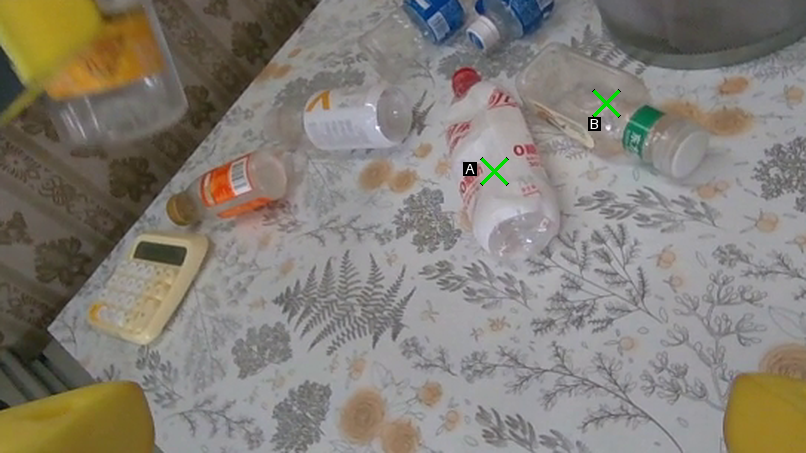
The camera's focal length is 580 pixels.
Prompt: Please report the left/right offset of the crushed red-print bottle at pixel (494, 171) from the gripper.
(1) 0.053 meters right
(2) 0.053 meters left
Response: 1

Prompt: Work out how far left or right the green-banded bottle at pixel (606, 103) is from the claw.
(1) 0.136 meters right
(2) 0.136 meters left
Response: 1

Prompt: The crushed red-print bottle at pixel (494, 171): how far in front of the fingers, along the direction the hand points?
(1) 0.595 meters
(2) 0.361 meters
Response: 2

